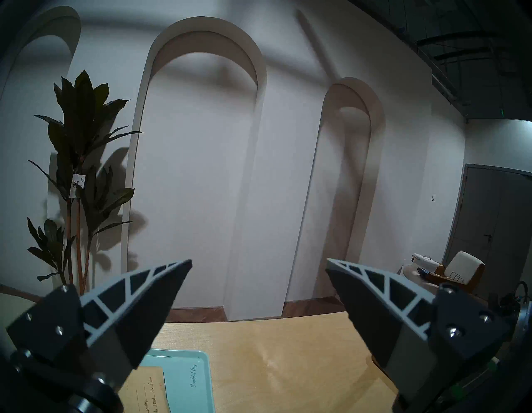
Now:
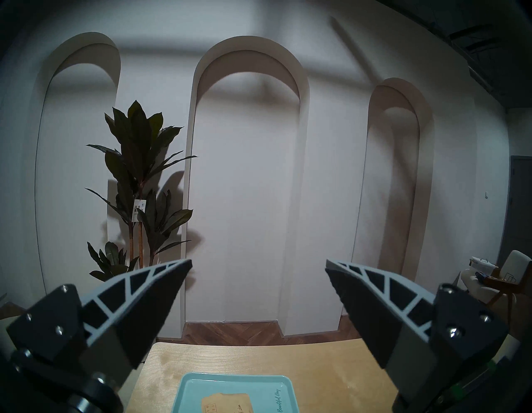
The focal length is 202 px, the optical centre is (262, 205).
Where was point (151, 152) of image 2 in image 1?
[94, 124]
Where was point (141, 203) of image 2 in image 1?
[80, 178]
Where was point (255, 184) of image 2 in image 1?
[206, 168]
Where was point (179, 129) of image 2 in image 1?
[125, 102]
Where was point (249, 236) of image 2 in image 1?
[197, 221]
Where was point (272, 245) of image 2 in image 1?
[220, 232]
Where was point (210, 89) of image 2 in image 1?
[166, 66]
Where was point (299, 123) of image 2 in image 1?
[255, 111]
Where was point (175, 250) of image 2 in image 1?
[116, 231]
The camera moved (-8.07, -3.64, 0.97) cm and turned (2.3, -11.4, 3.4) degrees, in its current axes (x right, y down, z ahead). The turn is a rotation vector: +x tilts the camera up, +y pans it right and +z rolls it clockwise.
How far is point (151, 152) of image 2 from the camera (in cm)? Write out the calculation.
In image 1: (94, 124)
Lens distortion: too large to triangulate
Estimated depth ≈ 101.5 cm
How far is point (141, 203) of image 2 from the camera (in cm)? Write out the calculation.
In image 1: (80, 178)
Lens distortion: too large to triangulate
Estimated depth ≈ 107.0 cm
